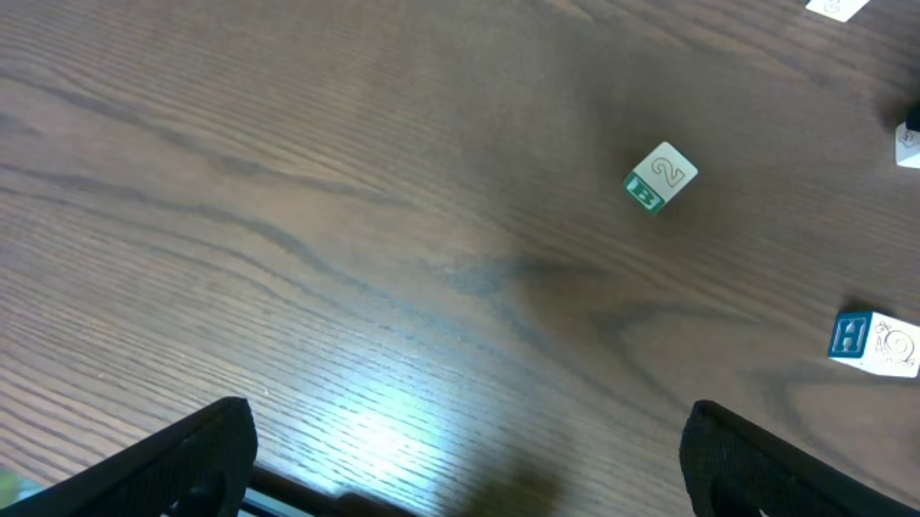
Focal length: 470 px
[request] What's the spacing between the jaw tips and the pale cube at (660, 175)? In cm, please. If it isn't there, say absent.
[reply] 25.2
